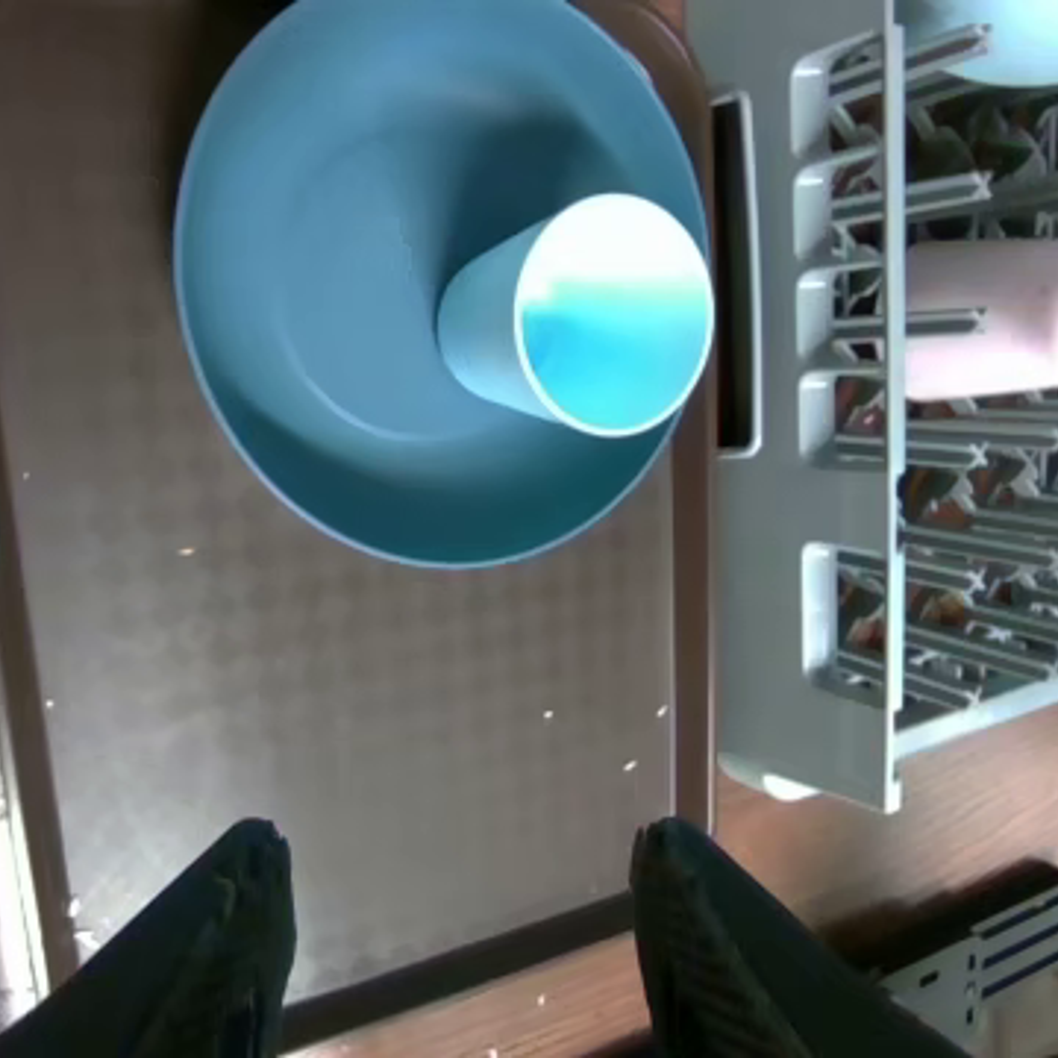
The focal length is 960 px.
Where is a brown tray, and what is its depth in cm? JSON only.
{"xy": [254, 674], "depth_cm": 36.4}
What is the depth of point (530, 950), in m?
0.434
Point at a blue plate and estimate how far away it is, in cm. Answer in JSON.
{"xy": [418, 119], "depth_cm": 35.7}
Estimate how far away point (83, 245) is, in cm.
31.8
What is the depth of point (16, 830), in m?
0.334
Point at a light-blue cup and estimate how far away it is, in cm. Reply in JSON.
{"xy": [580, 304], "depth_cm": 34.9}
